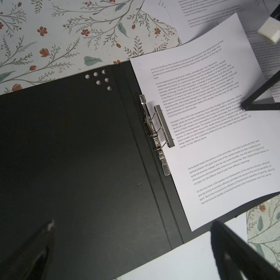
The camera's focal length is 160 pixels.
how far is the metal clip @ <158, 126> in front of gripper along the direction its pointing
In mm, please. That'd be 196 millimetres.
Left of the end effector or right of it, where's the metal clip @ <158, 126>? Looks like right.
